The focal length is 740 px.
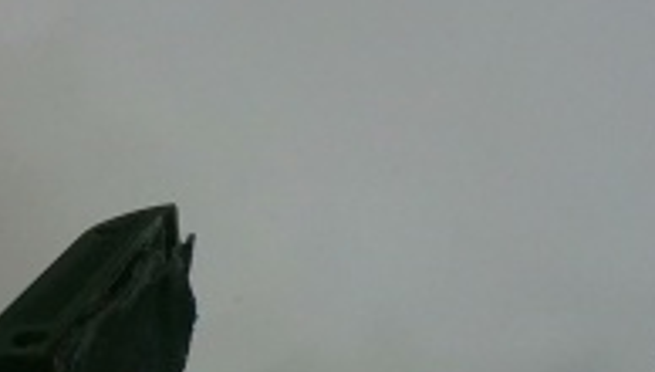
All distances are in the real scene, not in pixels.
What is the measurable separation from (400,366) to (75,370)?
13.2cm

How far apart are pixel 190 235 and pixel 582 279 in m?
0.118

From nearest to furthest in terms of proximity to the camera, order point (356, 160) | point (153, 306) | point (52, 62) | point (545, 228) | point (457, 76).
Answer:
1. point (153, 306)
2. point (545, 228)
3. point (356, 160)
4. point (457, 76)
5. point (52, 62)

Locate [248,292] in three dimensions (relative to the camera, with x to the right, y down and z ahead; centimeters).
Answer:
(-2.3, 3.1, 21.3)

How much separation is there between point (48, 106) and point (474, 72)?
0.535 feet

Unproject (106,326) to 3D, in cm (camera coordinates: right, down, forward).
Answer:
(-2.2, 1.4, 7.5)

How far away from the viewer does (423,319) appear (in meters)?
0.200

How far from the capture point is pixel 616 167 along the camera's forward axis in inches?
9.35

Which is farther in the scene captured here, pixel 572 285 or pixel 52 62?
pixel 52 62

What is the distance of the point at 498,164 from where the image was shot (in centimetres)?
24.4

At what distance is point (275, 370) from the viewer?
0.192 m

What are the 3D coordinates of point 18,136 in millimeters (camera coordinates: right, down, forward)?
(-112, -17, 275)

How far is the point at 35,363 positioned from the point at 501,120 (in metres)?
0.217

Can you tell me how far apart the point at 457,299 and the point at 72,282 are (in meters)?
0.141

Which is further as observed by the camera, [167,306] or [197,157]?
[197,157]

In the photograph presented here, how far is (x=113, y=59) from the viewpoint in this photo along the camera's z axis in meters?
0.309

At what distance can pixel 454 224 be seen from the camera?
0.739 feet

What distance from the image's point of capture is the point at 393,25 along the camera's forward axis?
31.2 centimetres

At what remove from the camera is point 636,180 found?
0.763 ft

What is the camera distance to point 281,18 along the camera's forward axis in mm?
321

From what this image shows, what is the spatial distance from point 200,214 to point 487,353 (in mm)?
102

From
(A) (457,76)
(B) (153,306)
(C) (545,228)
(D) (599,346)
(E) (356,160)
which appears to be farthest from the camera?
(A) (457,76)

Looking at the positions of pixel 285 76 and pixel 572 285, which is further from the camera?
pixel 285 76
